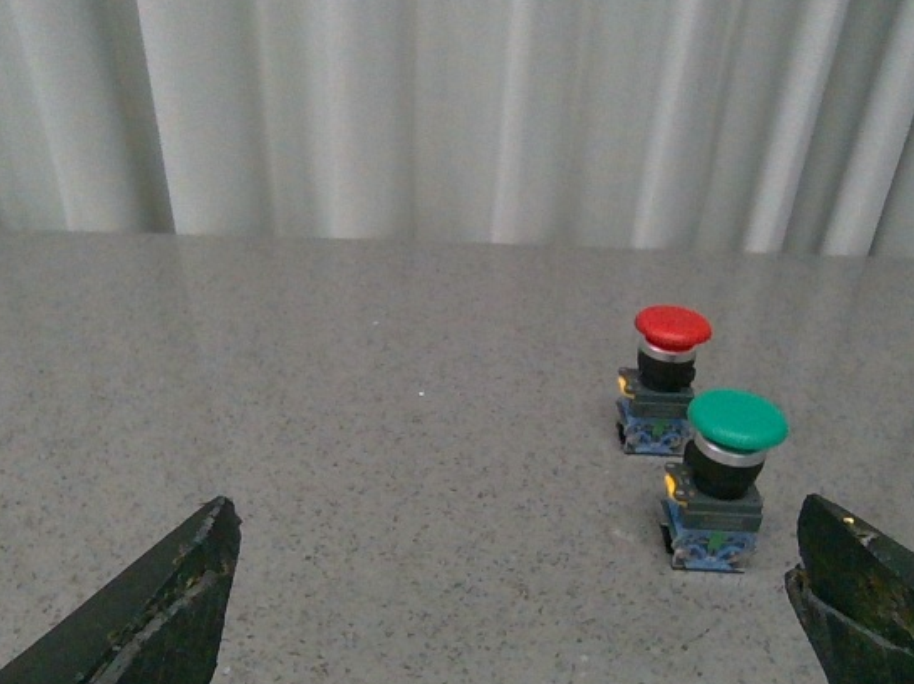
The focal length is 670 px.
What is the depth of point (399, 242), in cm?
67.8
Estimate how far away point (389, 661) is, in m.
0.25
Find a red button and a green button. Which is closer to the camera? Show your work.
Red button: at (669, 327), depth ≈ 33.5 cm
Green button: at (737, 419), depth ≈ 26.3 cm
Comparison: 26.3 < 33.5
Answer: green button
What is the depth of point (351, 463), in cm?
35.8
